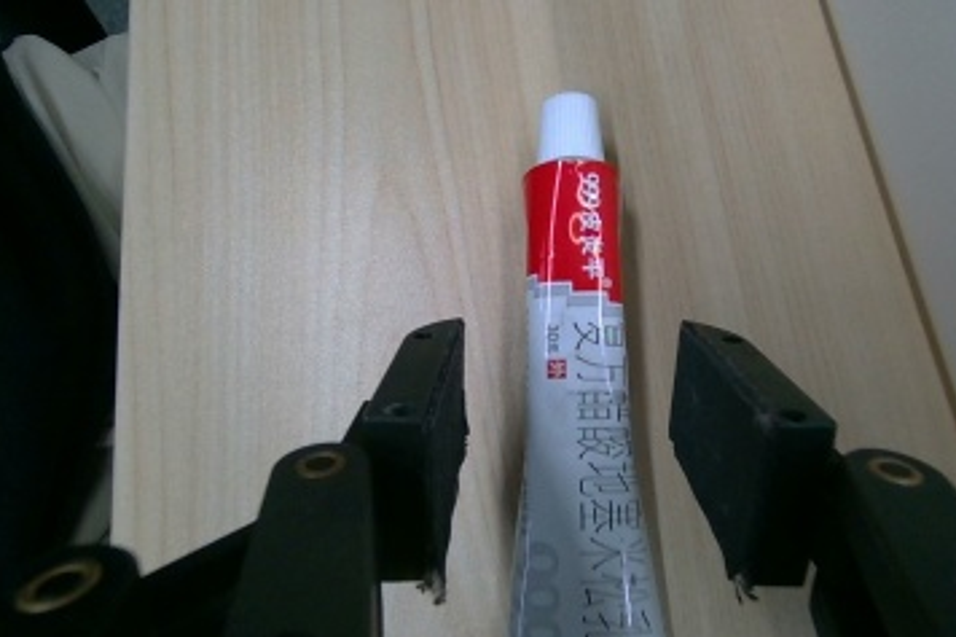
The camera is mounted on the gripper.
Input: What's the white cap at (570, 122)'s width?
Output: approx. 12 mm
Input: From this vantage point, how far off is the white cap at (570, 122)?
Output: approx. 125 mm
Input: Need depth of the tube at (586, 589) from the camera.
Output: approx. 108 mm
